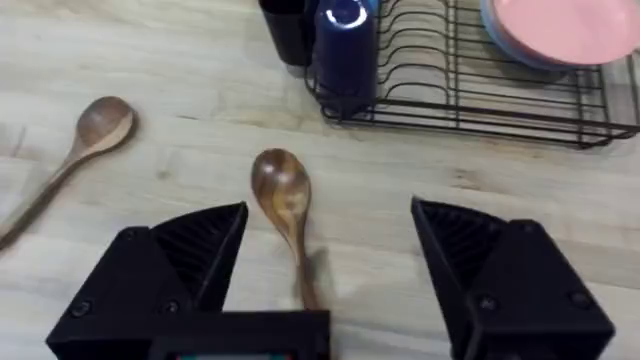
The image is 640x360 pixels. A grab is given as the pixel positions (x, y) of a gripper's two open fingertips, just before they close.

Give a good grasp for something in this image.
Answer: [[73, 123], [140, 106]]

